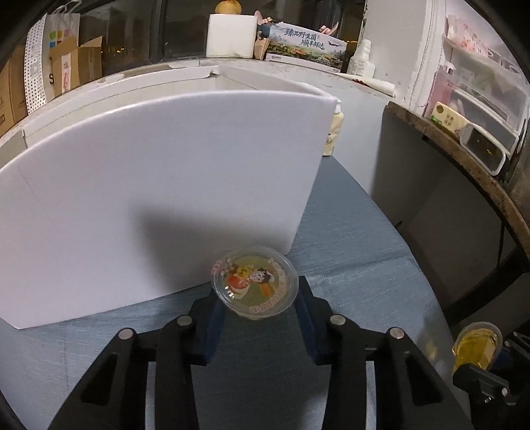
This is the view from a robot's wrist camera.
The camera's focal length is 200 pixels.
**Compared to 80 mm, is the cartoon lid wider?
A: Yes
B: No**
B

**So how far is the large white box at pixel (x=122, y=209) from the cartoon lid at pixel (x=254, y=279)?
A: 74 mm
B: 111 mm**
A

